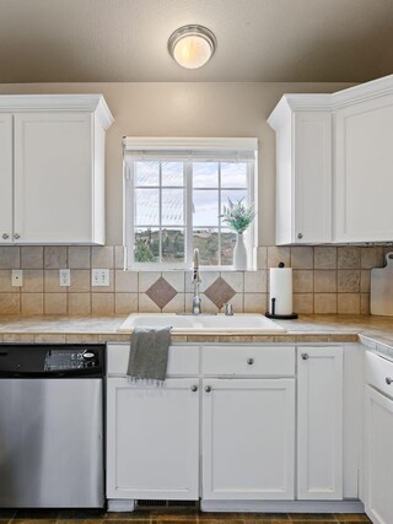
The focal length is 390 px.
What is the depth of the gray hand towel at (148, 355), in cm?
183.4
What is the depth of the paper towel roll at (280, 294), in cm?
230.7
